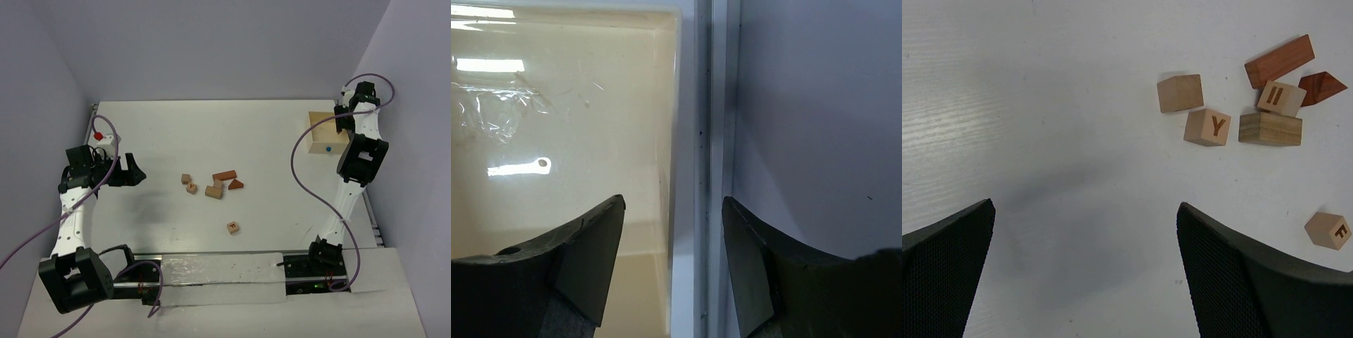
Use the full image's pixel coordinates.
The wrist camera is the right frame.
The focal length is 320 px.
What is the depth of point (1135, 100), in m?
0.308
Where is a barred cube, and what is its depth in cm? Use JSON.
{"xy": [1281, 98], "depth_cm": 33.3}
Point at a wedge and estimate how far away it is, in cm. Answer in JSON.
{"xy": [1322, 87], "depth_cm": 35.1}
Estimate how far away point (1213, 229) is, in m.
0.106
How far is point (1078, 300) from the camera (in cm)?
29.4
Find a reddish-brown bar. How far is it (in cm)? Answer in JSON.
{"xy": [1279, 62], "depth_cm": 34.9}
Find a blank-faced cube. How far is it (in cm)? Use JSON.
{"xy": [1179, 93], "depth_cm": 29.1}
